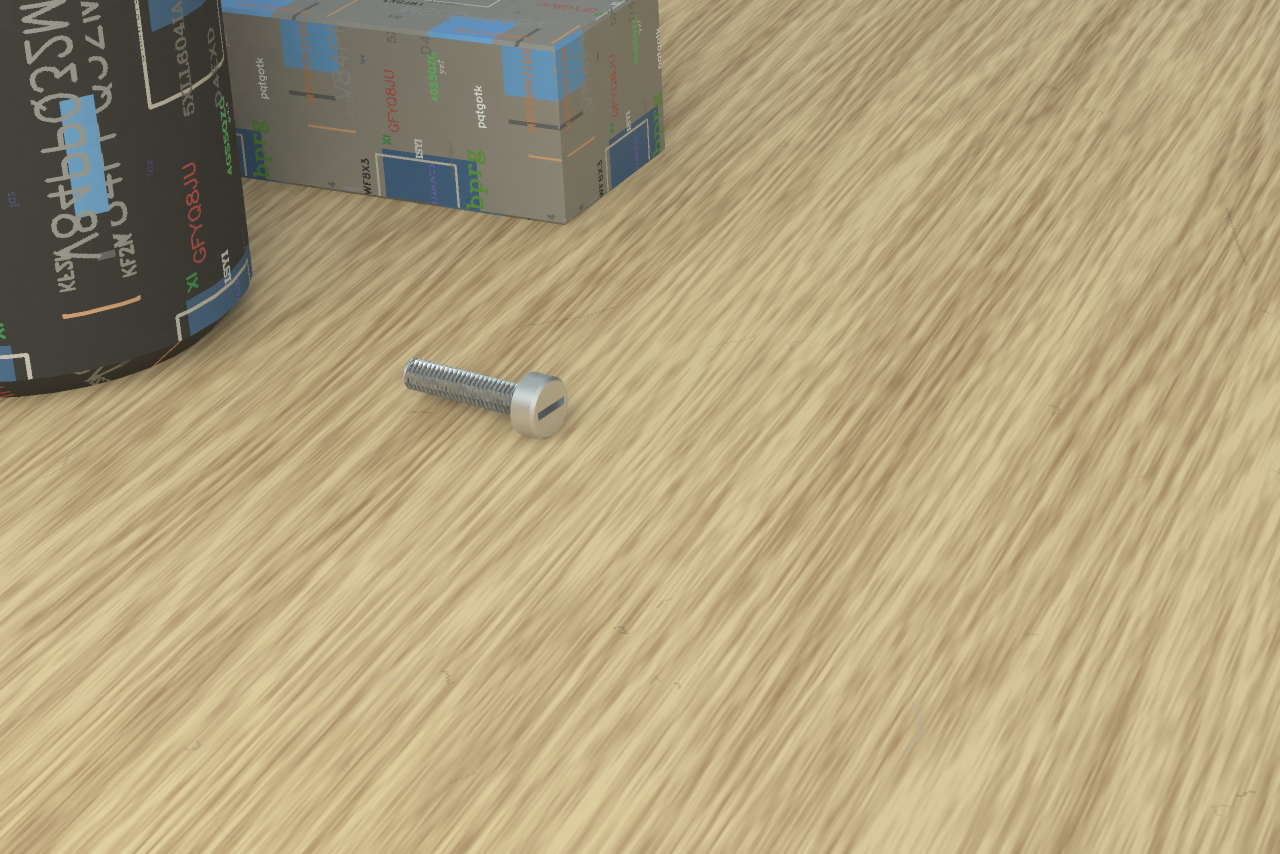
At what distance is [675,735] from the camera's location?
42.2cm

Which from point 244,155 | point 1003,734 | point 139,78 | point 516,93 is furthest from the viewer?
point 244,155

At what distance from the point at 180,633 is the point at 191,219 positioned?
0.11m

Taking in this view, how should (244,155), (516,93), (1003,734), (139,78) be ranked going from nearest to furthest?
(1003,734)
(139,78)
(516,93)
(244,155)

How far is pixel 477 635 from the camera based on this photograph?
0.45 metres

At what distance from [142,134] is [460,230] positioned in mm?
95

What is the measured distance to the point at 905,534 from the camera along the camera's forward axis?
473mm

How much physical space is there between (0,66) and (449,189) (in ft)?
0.42

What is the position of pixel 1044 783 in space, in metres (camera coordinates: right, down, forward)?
(0.057, 0.050, 0.406)

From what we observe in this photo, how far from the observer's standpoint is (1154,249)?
0.57 m

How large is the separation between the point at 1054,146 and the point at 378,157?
0.479 feet

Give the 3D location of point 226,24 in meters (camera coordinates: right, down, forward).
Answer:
(-0.088, -0.086, 0.618)

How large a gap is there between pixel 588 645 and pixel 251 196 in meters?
0.21

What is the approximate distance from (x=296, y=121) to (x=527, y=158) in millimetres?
56

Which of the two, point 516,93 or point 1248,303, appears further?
point 516,93

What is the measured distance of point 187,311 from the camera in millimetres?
542

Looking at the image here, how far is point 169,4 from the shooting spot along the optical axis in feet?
1.71

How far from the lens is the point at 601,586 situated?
0.46 metres

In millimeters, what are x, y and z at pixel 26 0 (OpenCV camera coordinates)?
(-106, -74, 501)

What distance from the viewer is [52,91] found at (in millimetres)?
509

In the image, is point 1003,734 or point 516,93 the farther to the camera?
point 516,93

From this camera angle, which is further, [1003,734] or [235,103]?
[235,103]

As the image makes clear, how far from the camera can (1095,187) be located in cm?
60.5
